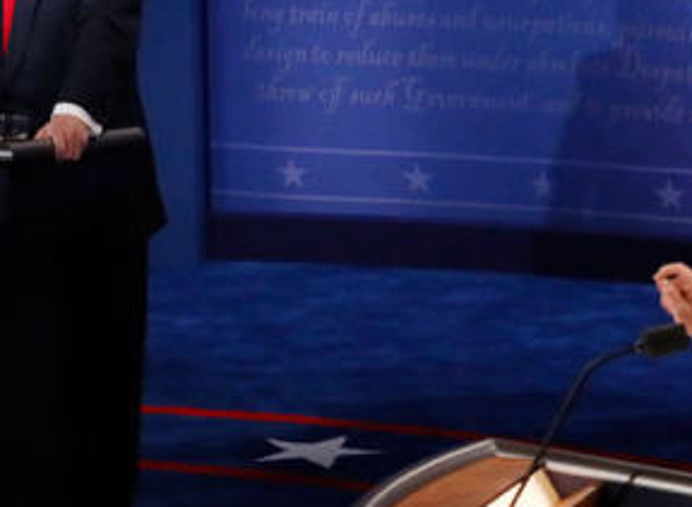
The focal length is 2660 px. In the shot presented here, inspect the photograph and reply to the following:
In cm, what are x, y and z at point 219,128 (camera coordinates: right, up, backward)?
(-50, 49, -1052)

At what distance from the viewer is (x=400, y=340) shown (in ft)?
29.9

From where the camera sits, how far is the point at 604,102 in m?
10.00

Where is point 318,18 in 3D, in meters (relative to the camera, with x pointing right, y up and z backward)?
(-0.11, 0.91, -10.33)

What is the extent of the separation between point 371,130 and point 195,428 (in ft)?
8.89

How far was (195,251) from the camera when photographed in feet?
34.1

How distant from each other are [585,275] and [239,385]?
7.05ft

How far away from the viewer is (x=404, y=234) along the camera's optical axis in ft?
33.9

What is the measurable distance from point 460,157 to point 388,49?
501 millimetres

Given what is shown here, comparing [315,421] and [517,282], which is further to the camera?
[517,282]

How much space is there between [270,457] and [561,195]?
290 cm

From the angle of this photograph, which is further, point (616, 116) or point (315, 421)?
point (616, 116)

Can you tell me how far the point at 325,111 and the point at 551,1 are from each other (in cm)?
101

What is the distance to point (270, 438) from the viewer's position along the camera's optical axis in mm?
7763

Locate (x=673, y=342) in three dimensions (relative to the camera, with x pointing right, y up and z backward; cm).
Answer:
(41, -11, -336)

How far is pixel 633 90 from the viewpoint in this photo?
32.6ft

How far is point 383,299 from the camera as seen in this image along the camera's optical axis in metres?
9.79

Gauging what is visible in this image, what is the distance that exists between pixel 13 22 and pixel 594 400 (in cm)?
290

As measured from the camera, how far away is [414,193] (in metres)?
10.3

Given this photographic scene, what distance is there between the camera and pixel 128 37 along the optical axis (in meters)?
5.93
